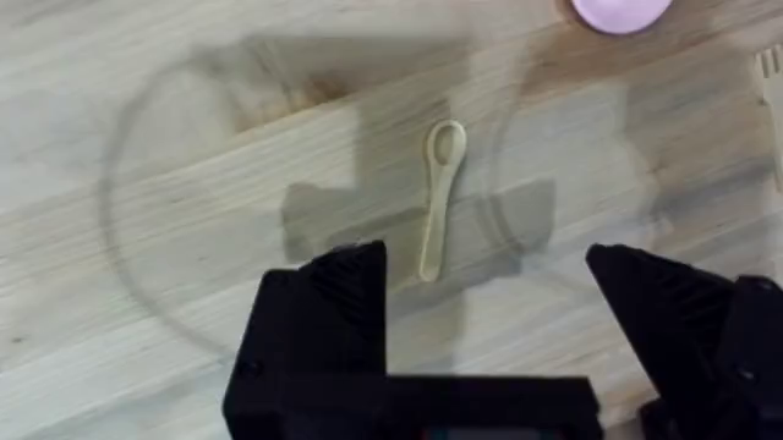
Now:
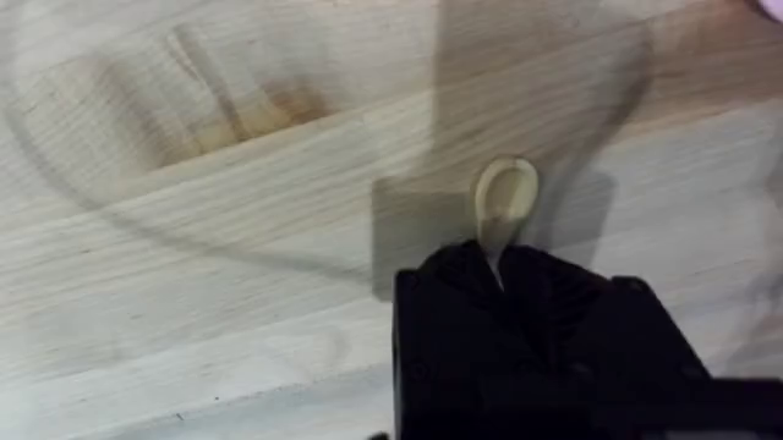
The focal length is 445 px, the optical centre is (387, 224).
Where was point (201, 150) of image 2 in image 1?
[266, 120]
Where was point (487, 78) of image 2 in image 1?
[443, 69]
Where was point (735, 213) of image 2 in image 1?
[611, 155]
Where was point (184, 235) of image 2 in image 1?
[248, 185]
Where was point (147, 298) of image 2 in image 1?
[214, 241]
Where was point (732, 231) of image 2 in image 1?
[613, 169]
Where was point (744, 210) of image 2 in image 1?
[616, 153]
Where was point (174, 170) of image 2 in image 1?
[247, 135]
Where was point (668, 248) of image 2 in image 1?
[576, 183]
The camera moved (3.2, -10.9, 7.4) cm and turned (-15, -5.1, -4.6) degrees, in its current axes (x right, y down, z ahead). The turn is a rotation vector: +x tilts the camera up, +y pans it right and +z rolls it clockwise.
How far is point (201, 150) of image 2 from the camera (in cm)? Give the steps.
Same point in image 1: (266, 120)
Lens distortion: small
With the camera's turn undone = (266, 120) rotated by (15, 5.1, 4.6) degrees = (312, -19)
Disparity in y = -19 - 150 = -169 px
Pixels from centre = -19 - 224 = -243 px
Depth = (focal length * move down - pixels from centre * move ahead) / disparity = (445 * (-10.9) - (-243) * 7.4) / (-169) = (-4850.5 - (-1798.2)) / (-169) = -3052.3 / (-169) = 18.1 cm
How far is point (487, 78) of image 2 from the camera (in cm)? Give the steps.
Same point in image 1: (443, 69)
Lens distortion: small
With the camera's turn undone = (443, 69) rotated by (15, 5.1, 4.6) degrees = (514, -75)
Disparity in y = -75 - 78 = -153 px
Pixels from centre = -75 - 224 = -299 px
Depth = (focal length * move down - pixels from centre * move ahead) / disparity = (445 * (-10.9) - (-299) * 7.4) / (-153) = (-4850.5 - (-2212.6)) / (-153) = -2637.9 / (-153) = 17.2 cm
